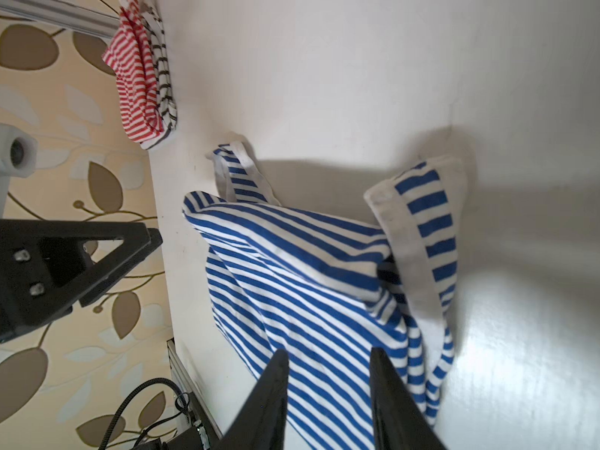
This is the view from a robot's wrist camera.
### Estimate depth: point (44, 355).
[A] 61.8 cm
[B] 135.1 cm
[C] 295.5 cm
A

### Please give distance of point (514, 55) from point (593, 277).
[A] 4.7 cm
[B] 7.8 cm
B

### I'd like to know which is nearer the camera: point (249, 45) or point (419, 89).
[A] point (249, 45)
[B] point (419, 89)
B

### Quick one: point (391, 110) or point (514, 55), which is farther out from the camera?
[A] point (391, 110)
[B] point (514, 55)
A

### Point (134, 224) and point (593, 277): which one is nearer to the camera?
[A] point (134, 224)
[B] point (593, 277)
B

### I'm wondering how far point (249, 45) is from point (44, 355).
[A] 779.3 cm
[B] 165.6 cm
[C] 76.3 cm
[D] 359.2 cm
C

